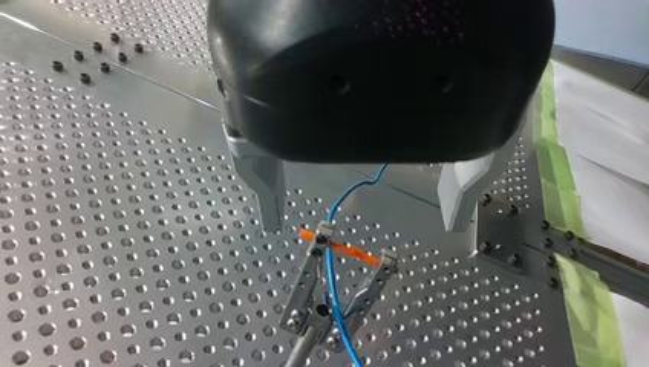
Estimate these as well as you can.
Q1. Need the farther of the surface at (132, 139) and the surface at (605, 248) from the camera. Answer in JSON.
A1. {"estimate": "surface at (605, 248)"}

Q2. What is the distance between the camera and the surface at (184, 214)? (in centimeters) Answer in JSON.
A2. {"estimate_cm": 37.4}

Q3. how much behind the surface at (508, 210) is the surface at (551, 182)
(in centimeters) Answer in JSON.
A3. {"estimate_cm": 8.7}

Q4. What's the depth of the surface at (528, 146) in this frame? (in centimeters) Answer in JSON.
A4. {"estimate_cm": 65.9}

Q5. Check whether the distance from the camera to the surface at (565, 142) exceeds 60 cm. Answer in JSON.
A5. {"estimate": true}

